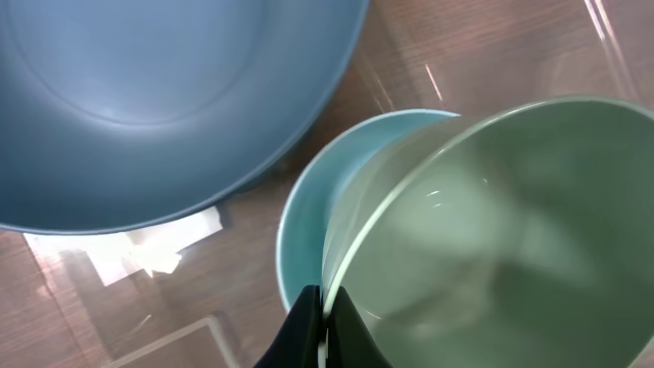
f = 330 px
Which is closer to the gripper's fingertips, the large blue bowl at [153, 92] or the green bowl at [491, 236]? Format: JSON
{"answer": "green bowl"}

Which horizontal direction does the green bowl at [491, 236] take toward the white label at [149, 244] in this image, right or left? Format: JSON
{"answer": "left"}

Determine whether the white label at [149, 244] is down or up from the large blue bowl at [153, 92] in the image. Format: JSON
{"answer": "down"}

